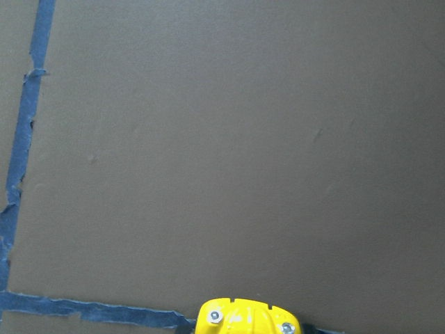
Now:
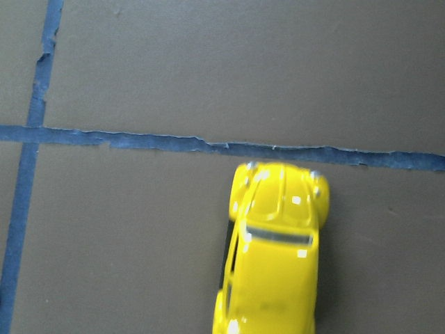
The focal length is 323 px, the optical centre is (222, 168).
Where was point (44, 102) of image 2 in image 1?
[9, 262]
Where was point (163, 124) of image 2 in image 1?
[140, 295]
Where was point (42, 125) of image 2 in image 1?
[5, 290]
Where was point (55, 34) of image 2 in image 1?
[21, 181]
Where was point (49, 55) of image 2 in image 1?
[14, 206]
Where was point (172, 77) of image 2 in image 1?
[151, 240]
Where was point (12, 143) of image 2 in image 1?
out of view
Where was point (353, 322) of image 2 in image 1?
out of view
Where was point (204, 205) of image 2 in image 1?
out of view
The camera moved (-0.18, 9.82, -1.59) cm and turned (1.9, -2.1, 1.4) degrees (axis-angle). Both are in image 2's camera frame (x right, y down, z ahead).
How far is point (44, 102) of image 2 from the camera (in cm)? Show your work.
Same point in image 1: (9, 262)
Lens distortion: small
Corrected for the turn = (9, 262) rotated by (-1.9, 2.1, -1.4) degrees = (26, 276)
Parallax in y = 276 - 102 = 174 px
Pixels from centre = 276 - 168 = 108 px
Depth = (focal length * move down - pixels from centre * move ahead) / parallax = (323 * 9.82 - 108 * (-1.59)) / 174 = (3171.86 - (-171.72)) / 174 = 3343.58 / 174 = 19.2 cm
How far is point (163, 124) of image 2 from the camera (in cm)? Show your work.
Same point in image 1: (140, 295)
Lens distortion: small
Corrected for the turn = (140, 295) rotated by (-1.9, 2.1, -1.4) degrees = (155, 308)
Parallax in y = 308 - 124 = 184 px
Pixels from centre = 308 - 168 = 140 px
Depth = (focal length * move down - pixels from centre * move ahead) / parallax = (323 * 9.82 - 140 * (-1.59)) / 184 = (3171.86 - (-222.6)) / 184 = 3394.46 / 184 = 18.4 cm
